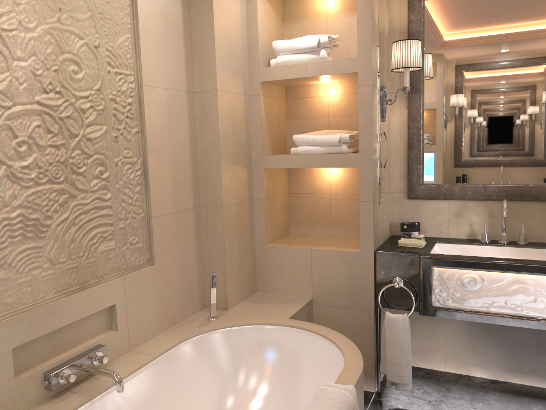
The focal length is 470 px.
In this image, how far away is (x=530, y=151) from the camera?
2713 millimetres

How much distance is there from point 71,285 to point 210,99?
1220 millimetres

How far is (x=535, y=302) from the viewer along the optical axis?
2348 millimetres

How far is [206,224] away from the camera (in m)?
2.71

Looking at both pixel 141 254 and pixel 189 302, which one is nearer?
pixel 141 254

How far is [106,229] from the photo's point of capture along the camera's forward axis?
6.89 feet

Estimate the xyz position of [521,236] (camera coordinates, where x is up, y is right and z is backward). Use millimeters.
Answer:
(-183, 1433, -2725)

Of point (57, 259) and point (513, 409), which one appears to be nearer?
point (57, 259)

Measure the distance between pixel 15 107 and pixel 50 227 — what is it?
462mm

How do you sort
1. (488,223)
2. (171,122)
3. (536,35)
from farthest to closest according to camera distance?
(488,223) → (536,35) → (171,122)

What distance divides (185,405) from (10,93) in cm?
152

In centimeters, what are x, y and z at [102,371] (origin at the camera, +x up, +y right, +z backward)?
(-65, -67, -184)

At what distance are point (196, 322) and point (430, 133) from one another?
1800mm

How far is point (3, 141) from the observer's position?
1658 millimetres

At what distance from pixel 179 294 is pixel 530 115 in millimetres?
2211

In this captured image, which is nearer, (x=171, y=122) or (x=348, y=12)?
(x=171, y=122)

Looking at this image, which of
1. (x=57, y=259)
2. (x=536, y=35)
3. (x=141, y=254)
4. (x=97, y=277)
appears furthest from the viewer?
(x=536, y=35)

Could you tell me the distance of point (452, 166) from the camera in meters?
2.90

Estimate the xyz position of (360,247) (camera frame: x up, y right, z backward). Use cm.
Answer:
(-24, 50, -272)

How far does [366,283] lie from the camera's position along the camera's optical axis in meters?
2.73

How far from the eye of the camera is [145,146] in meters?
2.30

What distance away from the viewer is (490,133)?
279 centimetres

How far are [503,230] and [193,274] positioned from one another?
1.82m
